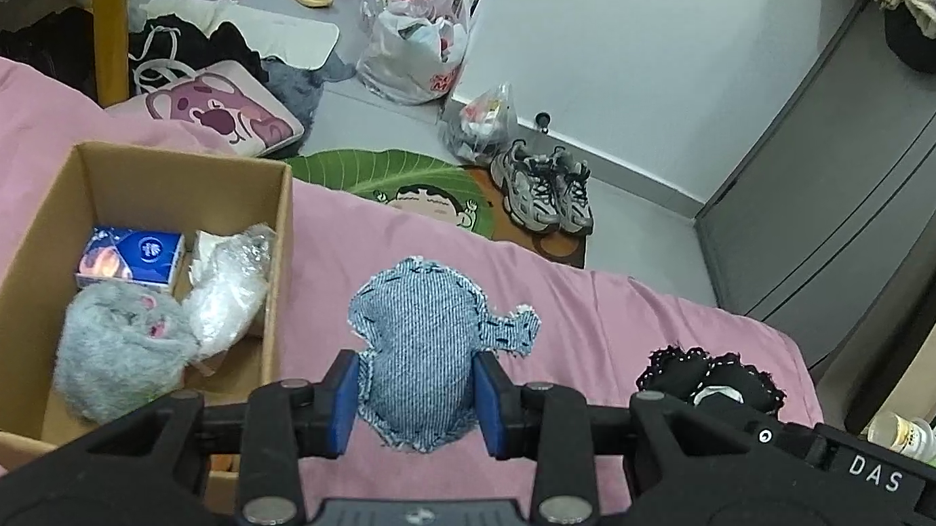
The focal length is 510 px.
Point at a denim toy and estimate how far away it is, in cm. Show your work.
Position in the image: (421, 318)
Endpoints: (367, 421), (473, 283)
Apparent span = √((473 − 367)² + (421 − 283)²) = 174 px
Physical span ≈ 5.3 cm
Depth = focal length × physical span / apparent span = 510 × 5.3 / 174 = 15.5 cm
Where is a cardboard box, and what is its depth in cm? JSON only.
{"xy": [10, 410], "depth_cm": 19.1}
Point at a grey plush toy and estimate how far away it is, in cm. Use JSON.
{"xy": [127, 346], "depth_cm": 21.6}
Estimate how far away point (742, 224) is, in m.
1.272
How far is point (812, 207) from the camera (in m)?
0.993
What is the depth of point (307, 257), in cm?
37.5
